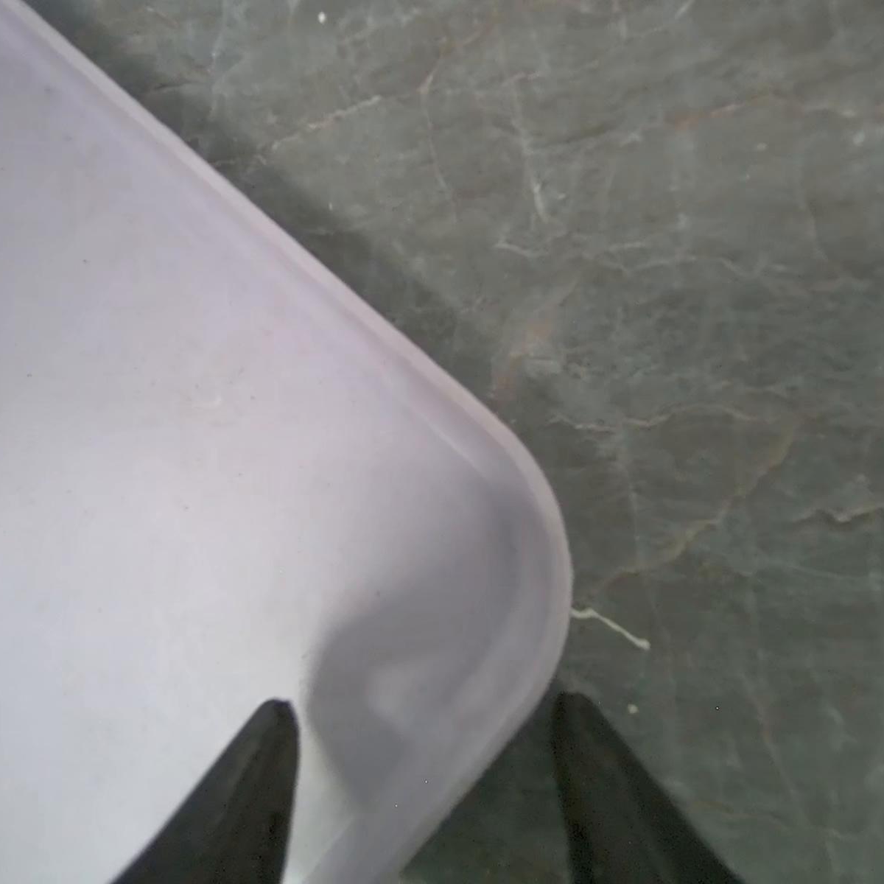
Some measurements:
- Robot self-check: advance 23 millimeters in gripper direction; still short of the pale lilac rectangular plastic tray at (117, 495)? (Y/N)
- Y
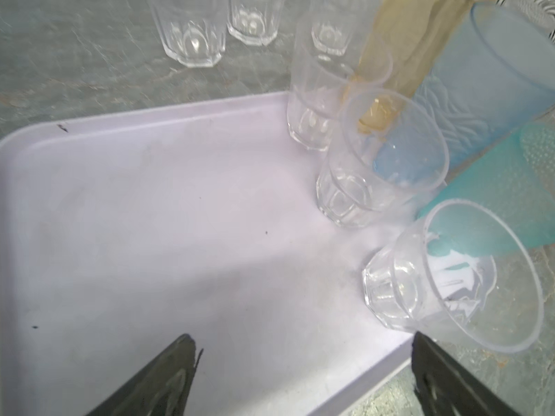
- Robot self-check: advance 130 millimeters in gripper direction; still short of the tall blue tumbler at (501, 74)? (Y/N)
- N
